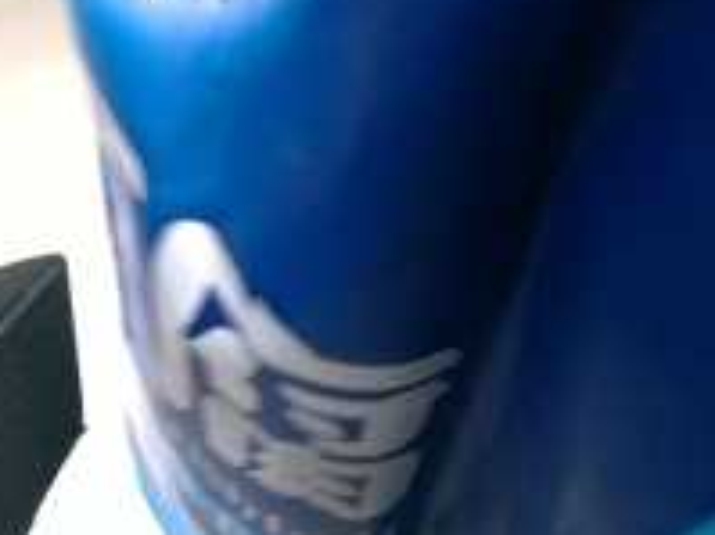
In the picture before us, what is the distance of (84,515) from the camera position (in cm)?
21.8

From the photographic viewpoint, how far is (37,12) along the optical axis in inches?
9.45

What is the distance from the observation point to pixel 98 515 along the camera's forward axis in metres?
0.218

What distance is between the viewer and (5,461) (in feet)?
0.250

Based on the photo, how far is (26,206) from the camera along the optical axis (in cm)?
27.9

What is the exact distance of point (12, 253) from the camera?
267mm

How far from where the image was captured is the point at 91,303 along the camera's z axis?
0.843 feet

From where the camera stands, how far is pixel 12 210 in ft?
0.912

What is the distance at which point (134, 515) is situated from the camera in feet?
0.718
